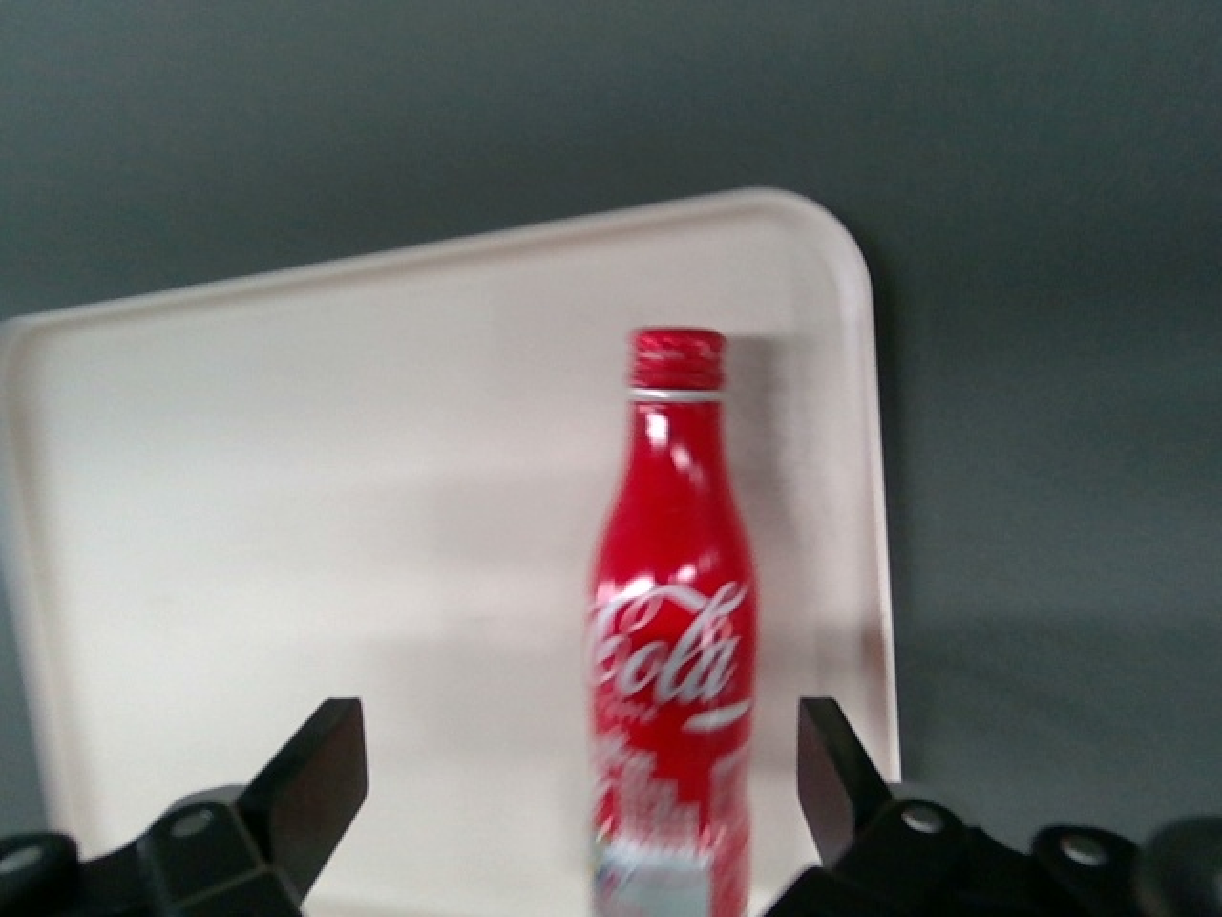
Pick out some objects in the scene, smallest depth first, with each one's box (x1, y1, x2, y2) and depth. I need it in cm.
- red coca-cola bottle: [588, 329, 756, 917], 21.3 cm
- white plastic tray: [0, 191, 897, 917], 29.6 cm

